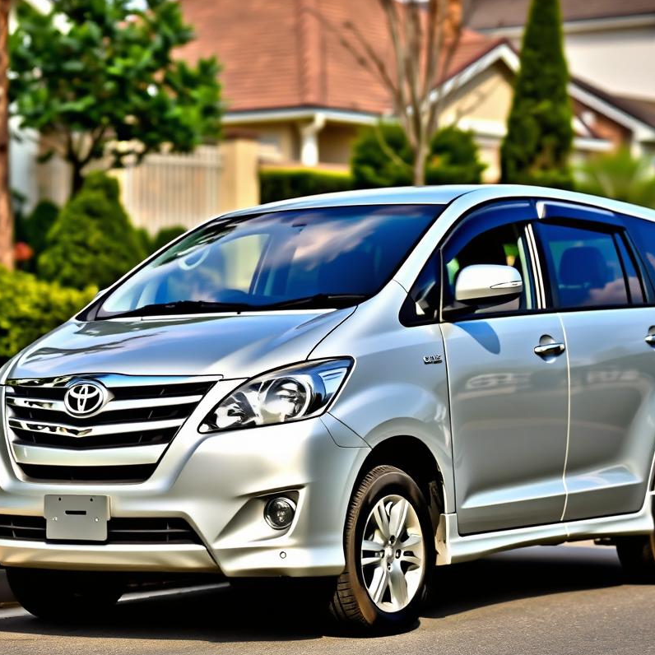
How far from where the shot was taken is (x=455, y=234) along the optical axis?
8.49 metres

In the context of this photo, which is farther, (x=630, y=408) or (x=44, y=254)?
(x=44, y=254)

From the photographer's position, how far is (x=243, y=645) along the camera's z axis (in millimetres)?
7592

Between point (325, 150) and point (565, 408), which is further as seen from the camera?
point (325, 150)

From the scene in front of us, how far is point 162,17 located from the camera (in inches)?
938

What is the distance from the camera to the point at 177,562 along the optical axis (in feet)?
23.7

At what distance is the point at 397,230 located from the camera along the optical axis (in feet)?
27.7

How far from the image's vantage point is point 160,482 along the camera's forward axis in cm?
718

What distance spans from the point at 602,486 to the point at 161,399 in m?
2.87

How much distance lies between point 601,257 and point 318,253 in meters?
1.87

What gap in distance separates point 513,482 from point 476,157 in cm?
2117

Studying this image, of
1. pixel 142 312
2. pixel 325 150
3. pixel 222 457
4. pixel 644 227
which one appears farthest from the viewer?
pixel 325 150

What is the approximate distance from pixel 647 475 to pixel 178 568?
3.28 metres

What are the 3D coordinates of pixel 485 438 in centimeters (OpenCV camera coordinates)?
(75, 53, 823)

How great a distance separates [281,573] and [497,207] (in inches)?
101

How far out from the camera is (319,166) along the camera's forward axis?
33454 mm

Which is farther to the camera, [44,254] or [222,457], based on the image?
[44,254]

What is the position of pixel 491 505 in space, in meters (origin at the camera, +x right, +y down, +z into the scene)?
(0.78, 0.85, 8.25)

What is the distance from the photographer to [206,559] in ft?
23.6

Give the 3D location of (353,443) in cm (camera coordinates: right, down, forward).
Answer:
(11, 49, 736)

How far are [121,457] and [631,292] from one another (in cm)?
361

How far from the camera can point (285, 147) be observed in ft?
119

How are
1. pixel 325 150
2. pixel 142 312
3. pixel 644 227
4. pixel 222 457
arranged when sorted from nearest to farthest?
pixel 222 457
pixel 142 312
pixel 644 227
pixel 325 150
